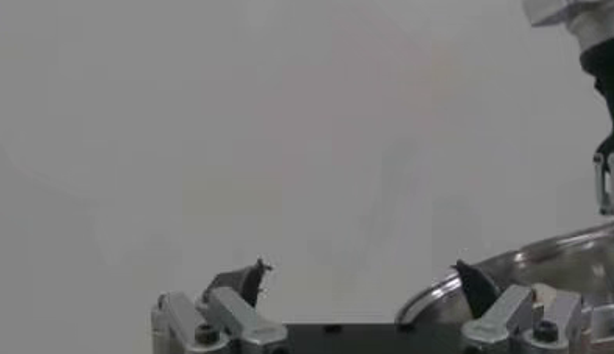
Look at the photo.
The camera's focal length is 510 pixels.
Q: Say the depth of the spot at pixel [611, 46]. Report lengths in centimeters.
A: Roughly 37.0 centimeters.
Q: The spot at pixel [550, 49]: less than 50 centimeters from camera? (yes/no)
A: No
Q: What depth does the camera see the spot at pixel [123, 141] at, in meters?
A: Roughly 0.628 meters from the viewpoint.
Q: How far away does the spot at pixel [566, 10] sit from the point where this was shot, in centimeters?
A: 37.3 centimeters or so.
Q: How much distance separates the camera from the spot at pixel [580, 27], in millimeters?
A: 383 millimeters or so.
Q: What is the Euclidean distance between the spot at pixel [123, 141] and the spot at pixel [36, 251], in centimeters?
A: Close to 16.3 centimeters.
